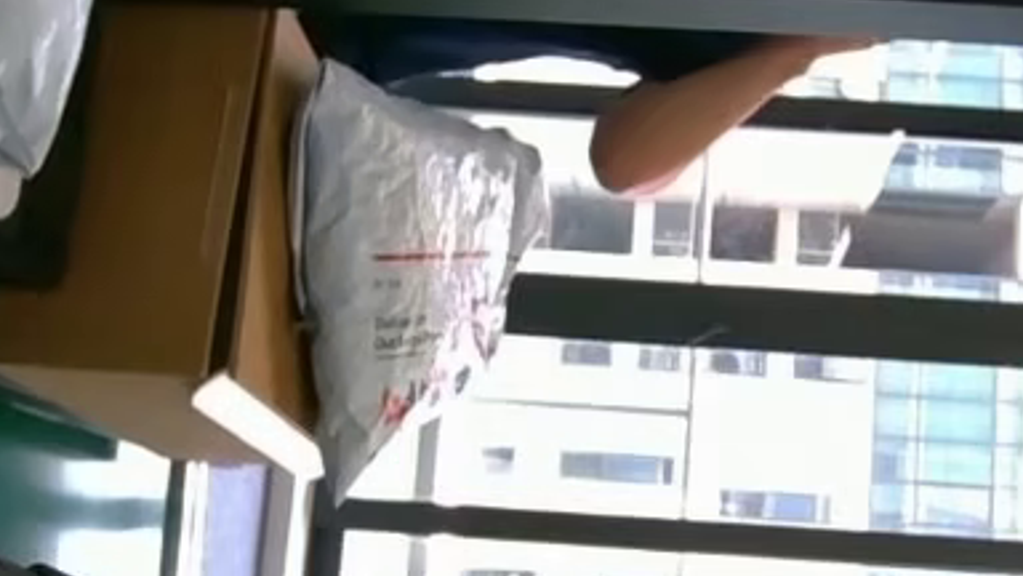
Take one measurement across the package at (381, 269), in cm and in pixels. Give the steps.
Real size ≈ 20.7 cm
Opposite edges: (317, 424), (447, 114)
Size in the image = √((447 − 317)² + (424 − 114)²) = 336 px
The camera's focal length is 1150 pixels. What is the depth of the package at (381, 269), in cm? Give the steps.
Depth = focal length × real size ÷ size in the image = 1150 × 20.7 ÷ 336 = 70.8 cm
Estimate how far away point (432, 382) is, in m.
0.700
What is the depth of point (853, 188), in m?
3.429
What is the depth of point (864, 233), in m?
3.415
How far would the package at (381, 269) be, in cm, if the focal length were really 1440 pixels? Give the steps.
Depth = focal length × real size ÷ size in the image = 1440 × 20.7 ÷ 336 = 88.7 cm
